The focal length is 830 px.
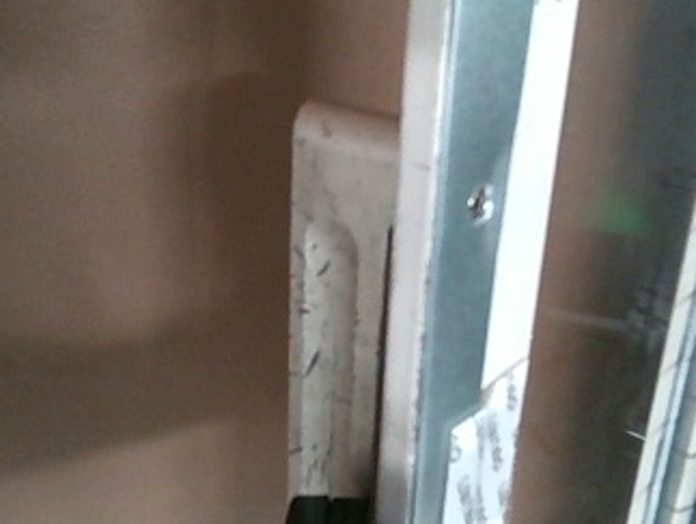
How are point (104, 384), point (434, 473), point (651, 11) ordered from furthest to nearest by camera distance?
point (651, 11), point (104, 384), point (434, 473)

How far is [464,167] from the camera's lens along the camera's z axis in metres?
0.118

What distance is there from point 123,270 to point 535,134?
11.7cm

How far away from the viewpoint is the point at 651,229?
10.90 inches

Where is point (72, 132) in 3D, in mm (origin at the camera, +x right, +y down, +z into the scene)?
(-61, -29, 188)

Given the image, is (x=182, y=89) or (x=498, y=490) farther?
(x=182, y=89)

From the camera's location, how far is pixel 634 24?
251 mm

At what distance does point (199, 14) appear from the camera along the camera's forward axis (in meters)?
0.190

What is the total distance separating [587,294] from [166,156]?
16.1cm

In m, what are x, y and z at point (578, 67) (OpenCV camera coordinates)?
(0.071, -0.060, 0.251)

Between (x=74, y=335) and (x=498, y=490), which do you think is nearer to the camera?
(x=498, y=490)

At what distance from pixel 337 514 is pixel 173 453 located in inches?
4.13

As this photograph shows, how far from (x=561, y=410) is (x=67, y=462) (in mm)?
178

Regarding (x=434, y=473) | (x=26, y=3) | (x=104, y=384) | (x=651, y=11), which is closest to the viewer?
(x=434, y=473)

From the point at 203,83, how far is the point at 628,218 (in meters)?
0.157

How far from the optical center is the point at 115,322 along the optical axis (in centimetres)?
21.0

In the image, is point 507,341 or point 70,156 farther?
point 70,156

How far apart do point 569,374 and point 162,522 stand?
15.3cm

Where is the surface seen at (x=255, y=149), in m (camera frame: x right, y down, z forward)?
(-0.023, -0.028, 0.210)

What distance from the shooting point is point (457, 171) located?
11.8 centimetres

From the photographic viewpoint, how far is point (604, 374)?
31.1 centimetres

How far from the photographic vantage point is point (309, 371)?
0.486 feet

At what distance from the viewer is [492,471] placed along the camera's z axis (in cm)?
14.5
